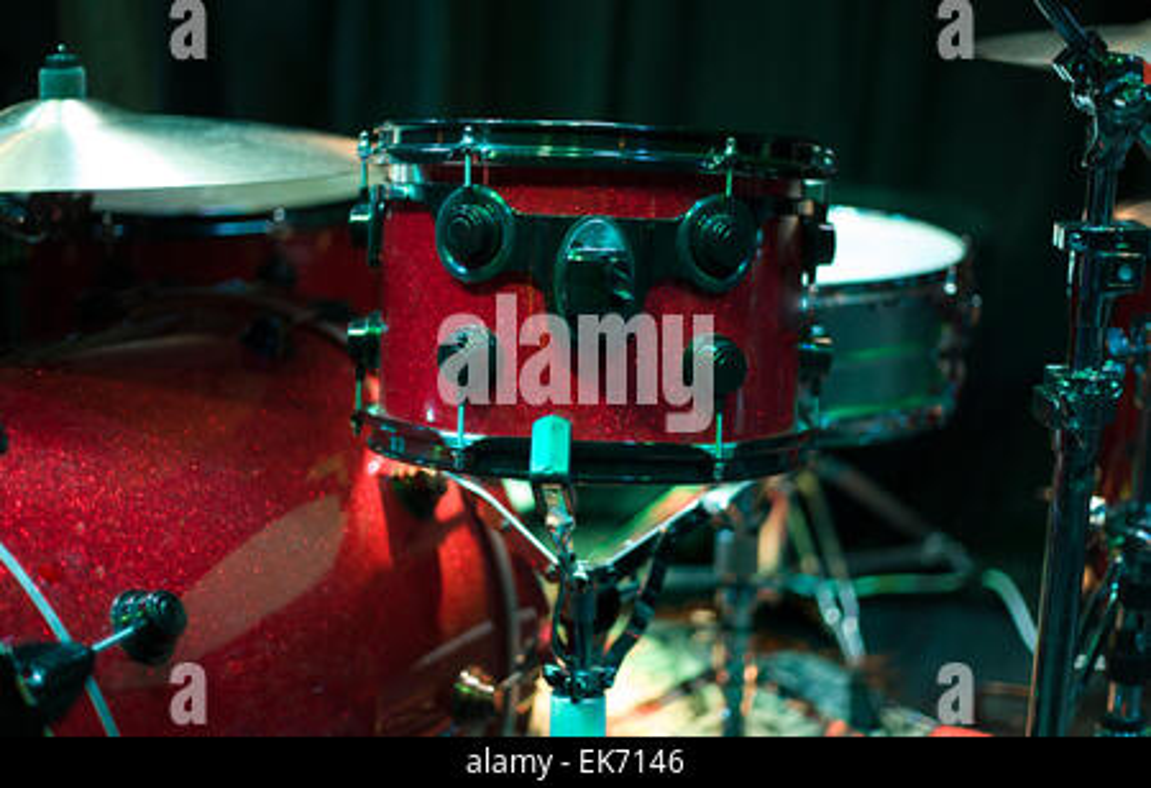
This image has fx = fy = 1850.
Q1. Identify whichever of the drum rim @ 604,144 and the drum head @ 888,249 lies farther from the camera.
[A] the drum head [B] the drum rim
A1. [A] the drum head

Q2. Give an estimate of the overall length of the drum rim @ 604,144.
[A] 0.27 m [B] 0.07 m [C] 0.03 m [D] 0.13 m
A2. [A] 0.27 m

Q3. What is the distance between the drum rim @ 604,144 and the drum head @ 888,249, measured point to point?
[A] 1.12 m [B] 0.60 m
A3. [B] 0.60 m

